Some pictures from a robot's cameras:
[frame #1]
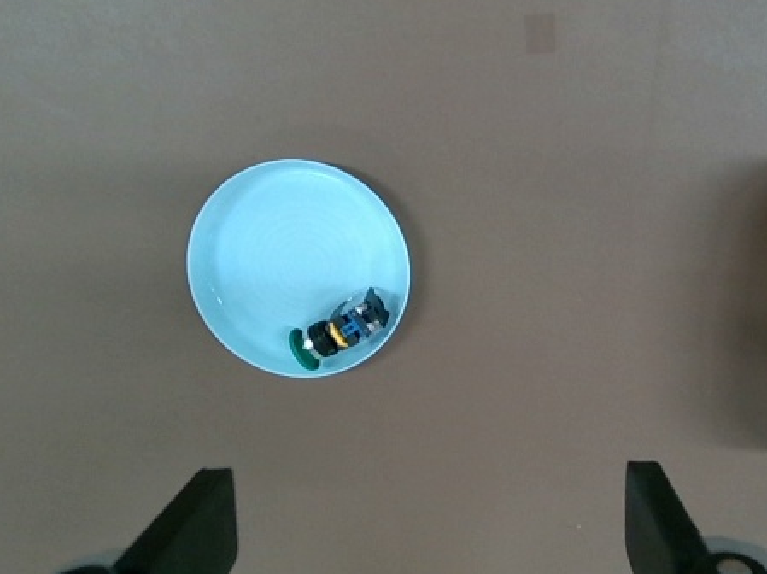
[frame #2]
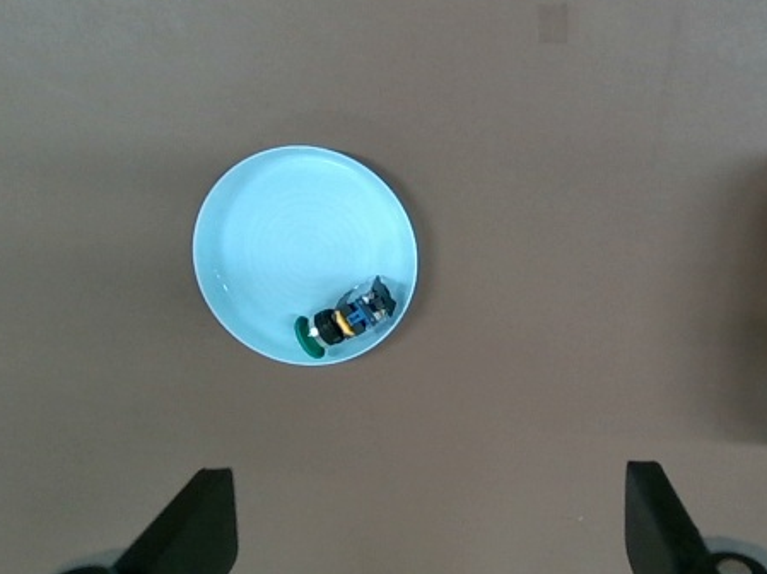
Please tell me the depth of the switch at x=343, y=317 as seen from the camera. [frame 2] 52.3 cm
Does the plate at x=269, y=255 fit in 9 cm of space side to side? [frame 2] no
